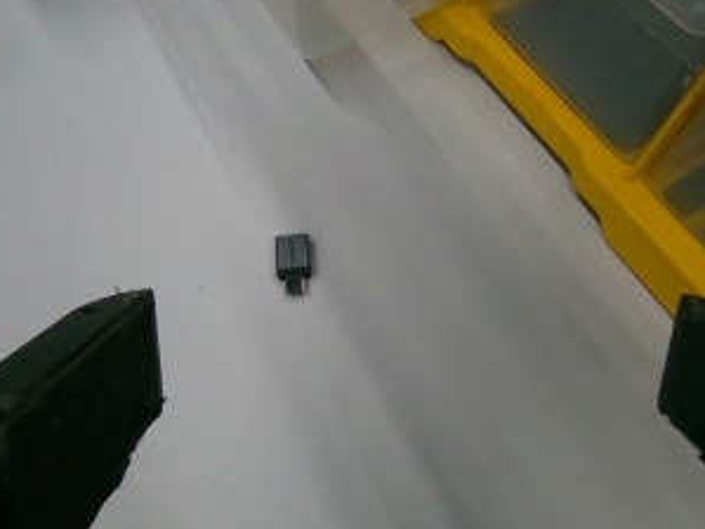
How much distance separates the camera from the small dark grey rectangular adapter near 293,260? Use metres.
about 0.214 metres
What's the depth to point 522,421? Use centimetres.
about 19.0 centimetres
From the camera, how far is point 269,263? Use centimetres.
about 22.3 centimetres
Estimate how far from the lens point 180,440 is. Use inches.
about 7.5 inches
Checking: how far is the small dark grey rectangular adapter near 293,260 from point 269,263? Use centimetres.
about 1.4 centimetres
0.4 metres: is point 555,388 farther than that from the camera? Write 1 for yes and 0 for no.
0
